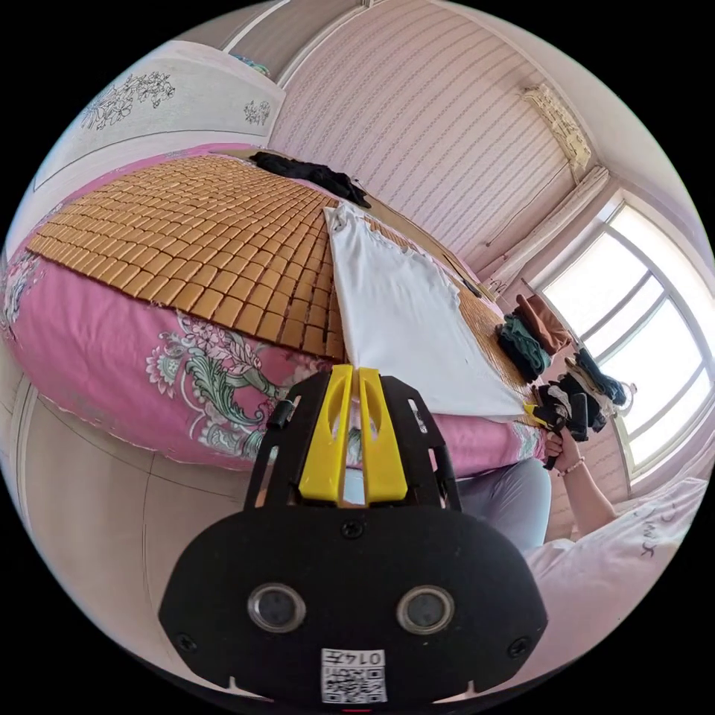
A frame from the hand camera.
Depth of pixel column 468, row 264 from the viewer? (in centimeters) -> 205.5
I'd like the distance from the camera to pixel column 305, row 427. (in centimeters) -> 8.0
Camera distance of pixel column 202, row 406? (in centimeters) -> 14.9
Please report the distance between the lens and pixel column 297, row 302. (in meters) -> 0.252
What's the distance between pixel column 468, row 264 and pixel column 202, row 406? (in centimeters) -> 263.0
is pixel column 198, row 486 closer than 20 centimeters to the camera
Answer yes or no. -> no
